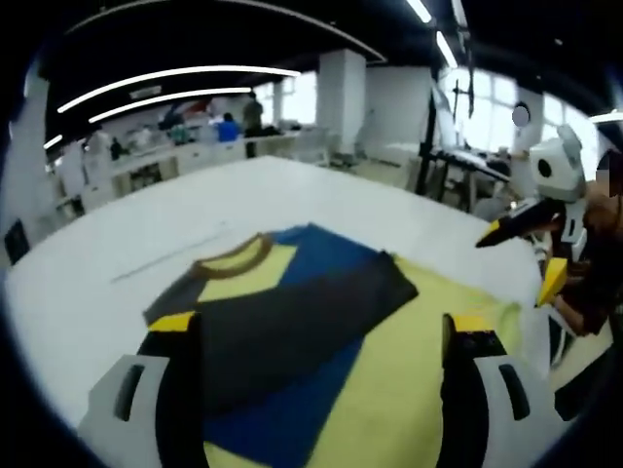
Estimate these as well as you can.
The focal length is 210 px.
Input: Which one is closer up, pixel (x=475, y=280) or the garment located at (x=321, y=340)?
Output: the garment located at (x=321, y=340)
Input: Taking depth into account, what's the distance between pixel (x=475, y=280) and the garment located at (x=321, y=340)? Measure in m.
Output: ~0.25 metres
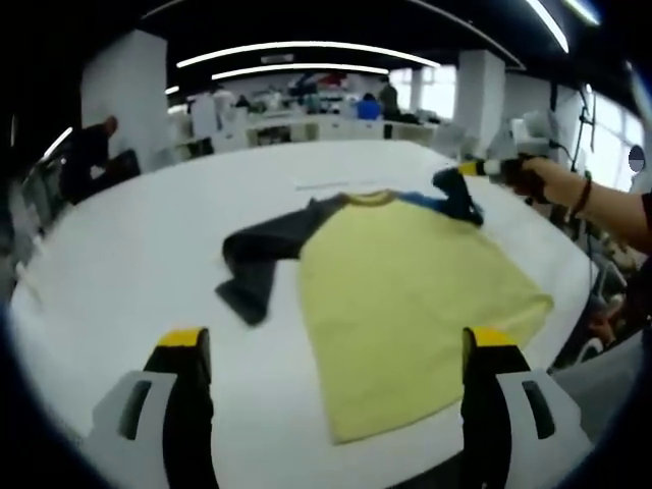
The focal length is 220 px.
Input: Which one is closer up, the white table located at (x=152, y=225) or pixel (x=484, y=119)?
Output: the white table located at (x=152, y=225)
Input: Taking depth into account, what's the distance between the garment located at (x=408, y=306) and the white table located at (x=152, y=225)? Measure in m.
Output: ~0.58 metres
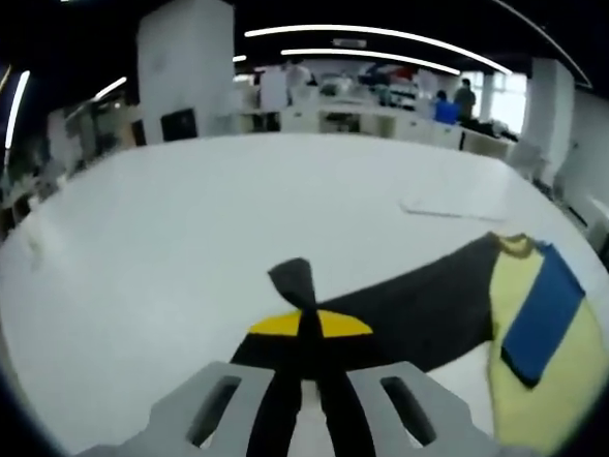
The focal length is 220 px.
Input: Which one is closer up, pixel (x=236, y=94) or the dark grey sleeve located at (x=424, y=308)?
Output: the dark grey sleeve located at (x=424, y=308)
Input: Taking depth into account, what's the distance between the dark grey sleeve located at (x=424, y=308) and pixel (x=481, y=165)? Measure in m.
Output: ~0.82 metres
